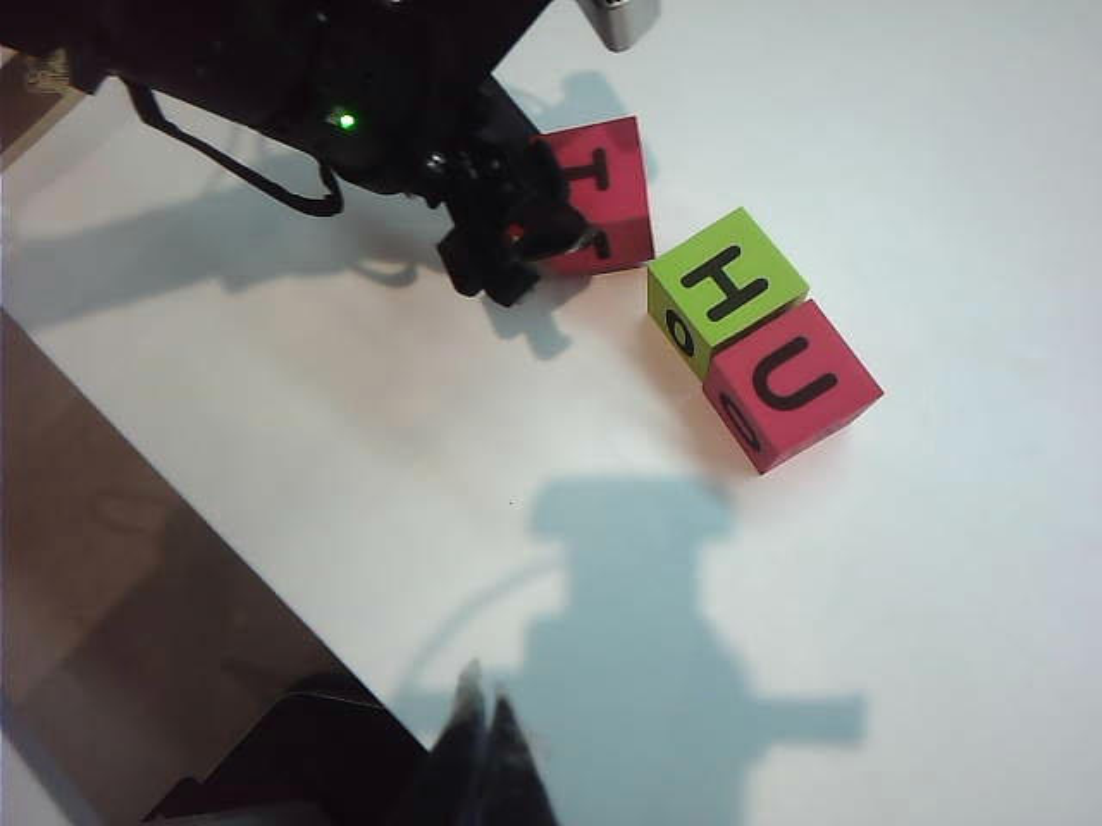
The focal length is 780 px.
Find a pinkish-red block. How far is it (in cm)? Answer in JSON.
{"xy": [786, 386], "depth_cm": 32.5}
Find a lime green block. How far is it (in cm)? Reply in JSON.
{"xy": [720, 283], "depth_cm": 34.4}
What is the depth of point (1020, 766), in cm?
31.9
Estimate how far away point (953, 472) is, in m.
0.357
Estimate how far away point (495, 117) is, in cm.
28.4
